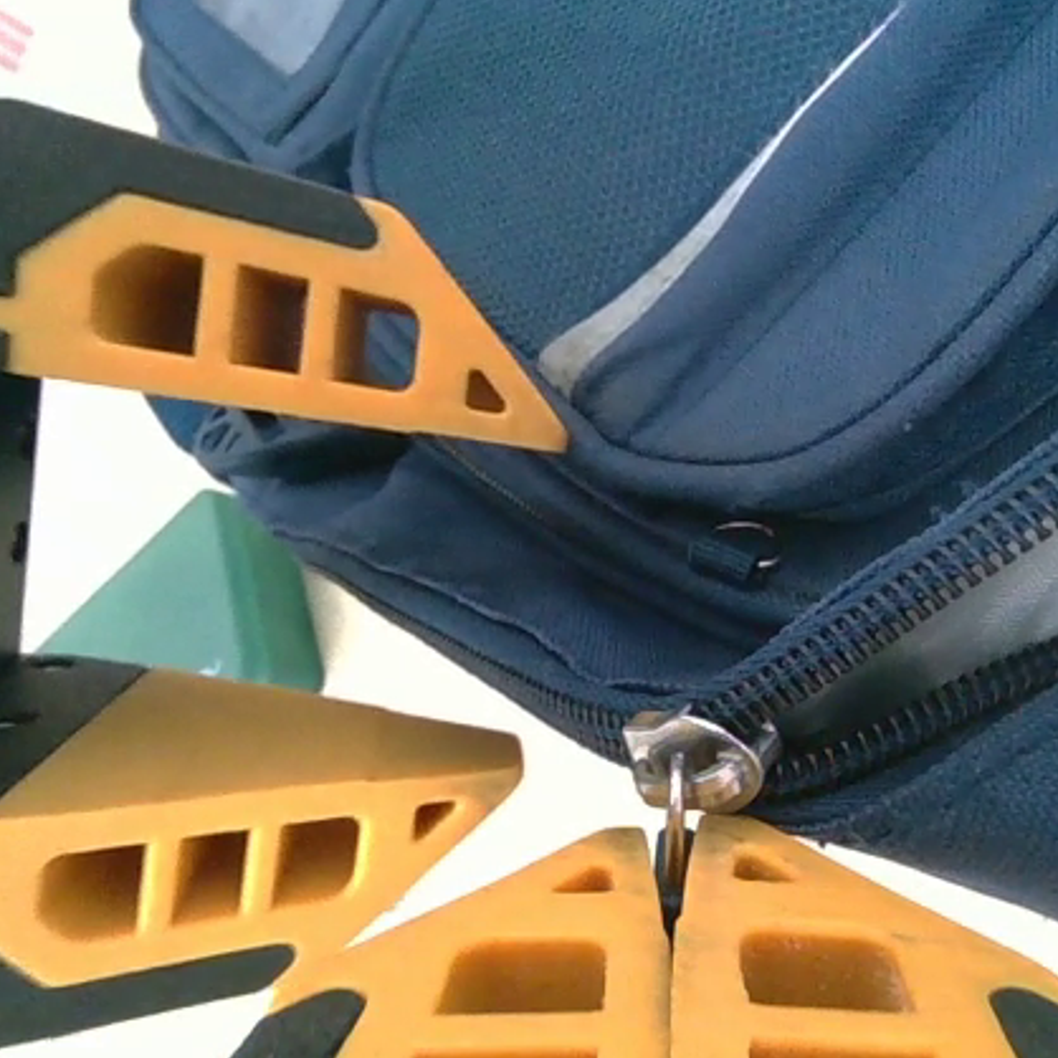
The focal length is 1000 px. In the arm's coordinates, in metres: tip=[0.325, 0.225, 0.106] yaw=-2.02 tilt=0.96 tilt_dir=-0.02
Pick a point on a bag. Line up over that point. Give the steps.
Bag: pixel (990, 292)
Where the gripper would land: (790, 880)
Gap right in the image ≈ 0.033 m
Gap up in the image ≈ 0.059 m
Image right, in the arm's axes = (cos(yaw), sin(yaw)) = (cos(-2.02), sin(-2.02)) = (-0.434, -0.901)
Image up, in the arm's axes = (-sin(yaw), cos(yaw)) = (0.901, -0.434)
Move = gap right · image right + gap up · image up = 0.033 · (-0.434, -0.901) + 0.059 · (0.901, -0.434) = (0.039, -0.055) m
Target = tip + move = (0.325, 0.225) + (0.039, -0.055) = (0.364, 0.170) m
Length of the move = √(0.039² + (-0.055)²) = 0.067 m
Lined up before the move (within 0.02 m)? 0.067 ≥ 0.02, so no
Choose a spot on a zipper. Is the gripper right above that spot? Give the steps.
Zipper: pixel (856, 661)
Where the gripper would land: (790, 880)
Gap right in the image ≈ 0.022 m
Gap up in the image ≈ 0.016 m
Image right, in the arm's axes = (cos(yaw), sin(yaw)) = (cos(-2.02), sin(-2.02)) = (-0.434, -0.901)
Image up, in the arm's axes = (-sin(yaw), cos(yaw)) = (0.901, -0.434)
Move = gap right · image right + gap up · image up = 0.022 · (-0.434, -0.901) + 0.016 · (0.901, -0.434) = (0.005, -0.027) m
Target = tip + move = (0.325, 0.225) + (0.005, -0.027) = (0.330, 0.198) m
Length of the move = √(0.005² + (-0.027)²) = 0.027 m
Lined up (within 0.02 m)? 0.027 ≥ 0.02, so no
